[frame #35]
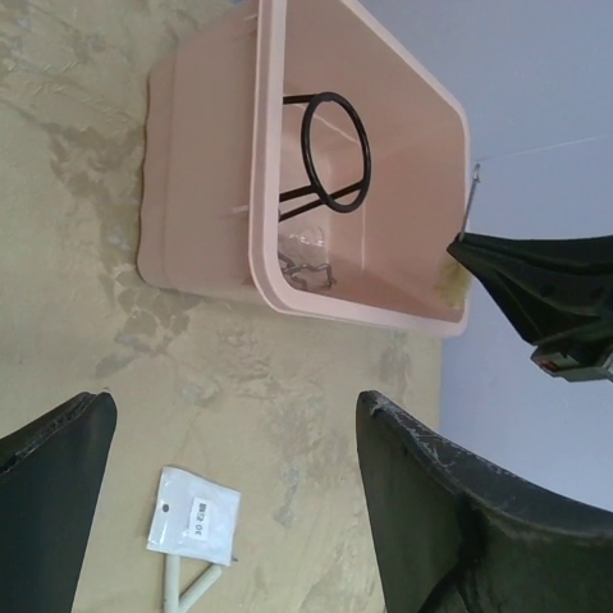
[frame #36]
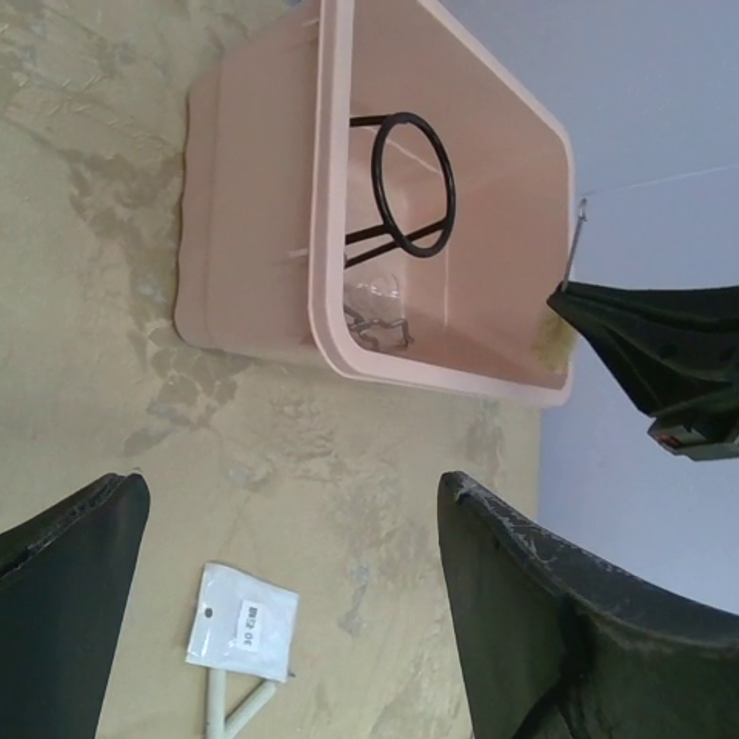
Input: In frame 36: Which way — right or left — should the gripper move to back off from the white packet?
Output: right
